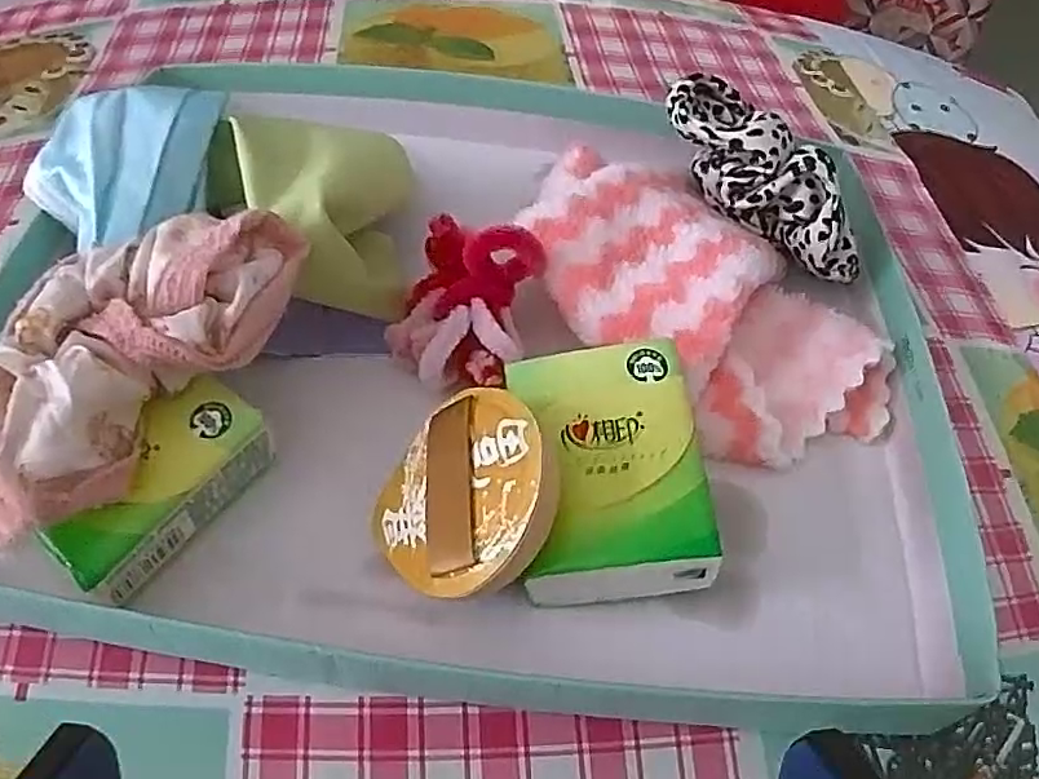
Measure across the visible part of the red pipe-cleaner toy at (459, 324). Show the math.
Actual size: about 4.6 cm
Opposite edges: (443, 384), (488, 226)
Size in pixels = sqrt((488 - 443)^2 + (384 - 226)^2) = 164 px
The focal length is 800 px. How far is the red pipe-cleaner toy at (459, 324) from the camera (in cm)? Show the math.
Distance from the camera = focal length * actual size / size in pixels = 800 * 4.6 / 164 = 22.4 cm
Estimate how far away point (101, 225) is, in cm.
20.8
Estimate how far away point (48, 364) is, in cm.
16.6
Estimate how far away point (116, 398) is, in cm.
17.7
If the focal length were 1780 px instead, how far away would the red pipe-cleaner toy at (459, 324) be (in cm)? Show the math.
Distance from the camera = focal length * actual size / size in pixels = 1780 * 4.6 / 164 = 49.9 cm
